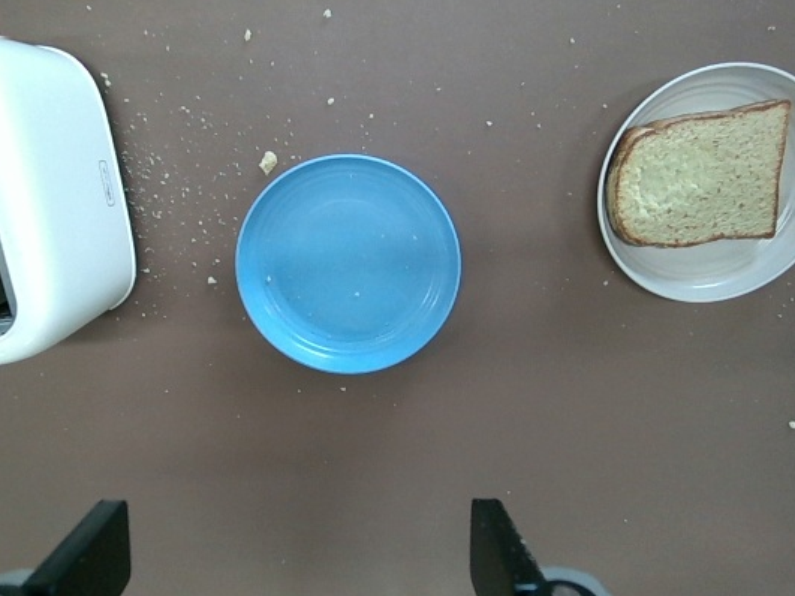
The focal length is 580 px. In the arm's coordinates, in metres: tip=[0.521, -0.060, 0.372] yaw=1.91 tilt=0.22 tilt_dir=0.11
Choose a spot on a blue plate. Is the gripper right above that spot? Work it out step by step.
Blue plate: pixel (349, 249)
Going straight down, the gripper lands at: (348, 237)
Gap right in the image ~ 0.001 m
Gap up in the image ~ -0.010 m
Image right, in the arm's axes = (cos(yaw), sin(yaw)) = (cos(1.91), sin(1.91)) = (-0.333, 0.943)
Image up, in the arm's axes = (-sin(yaw), cos(yaw)) = (-0.943, -0.333)
Move = gap right * image right + gap up * image up = 0.001 * (-0.333, 0.943) + (-0.010) * (-0.943, -0.333) = (0.009, 0.004) m
Goal = tip + move = (0.521, -0.060) + (0.009, 0.004) = (0.530, -0.056) m
Distance to move = sqrt(0.009**2 + 0.004**2) = 0.010 m
Lined up (within 0.02 m)? 0.010 < 0.02, so yes
